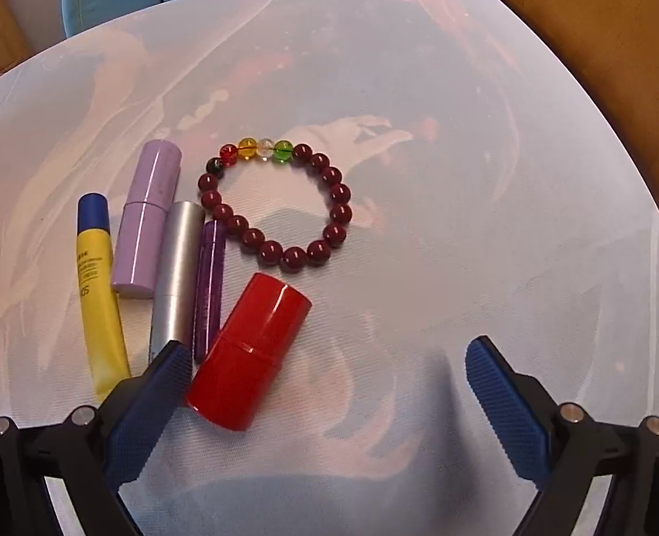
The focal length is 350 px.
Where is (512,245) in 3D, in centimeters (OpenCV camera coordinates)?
(8.9, -1.0, 15.0)

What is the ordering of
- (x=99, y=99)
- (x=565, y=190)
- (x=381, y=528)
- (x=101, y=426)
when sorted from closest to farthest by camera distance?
(x=101, y=426) < (x=381, y=528) < (x=565, y=190) < (x=99, y=99)

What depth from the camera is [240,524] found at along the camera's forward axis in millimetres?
105

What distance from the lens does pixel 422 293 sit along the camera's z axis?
0.141m

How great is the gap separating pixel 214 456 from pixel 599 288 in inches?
7.85

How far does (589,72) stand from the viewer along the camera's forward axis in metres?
0.217

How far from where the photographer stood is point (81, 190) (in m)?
0.159

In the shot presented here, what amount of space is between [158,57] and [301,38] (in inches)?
4.34

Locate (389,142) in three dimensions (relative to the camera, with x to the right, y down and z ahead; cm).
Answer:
(3.1, -6.5, 17.0)

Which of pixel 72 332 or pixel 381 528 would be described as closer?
pixel 381 528

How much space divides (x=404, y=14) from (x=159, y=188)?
0.240 metres

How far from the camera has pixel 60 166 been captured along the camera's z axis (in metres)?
0.165

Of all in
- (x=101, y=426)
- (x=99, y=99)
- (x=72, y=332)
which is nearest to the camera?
(x=101, y=426)

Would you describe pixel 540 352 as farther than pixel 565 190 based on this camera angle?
No

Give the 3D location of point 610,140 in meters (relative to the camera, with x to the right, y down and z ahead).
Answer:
(0.215, -0.093, 0.183)

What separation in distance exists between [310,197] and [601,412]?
0.593 ft

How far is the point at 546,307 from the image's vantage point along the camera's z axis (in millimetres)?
139

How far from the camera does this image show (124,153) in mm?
168

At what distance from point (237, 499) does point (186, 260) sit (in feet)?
0.320

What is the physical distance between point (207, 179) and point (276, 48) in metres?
0.123

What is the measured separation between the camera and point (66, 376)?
12.2 cm

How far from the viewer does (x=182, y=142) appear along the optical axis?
169 mm

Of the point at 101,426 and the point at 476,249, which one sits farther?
the point at 476,249
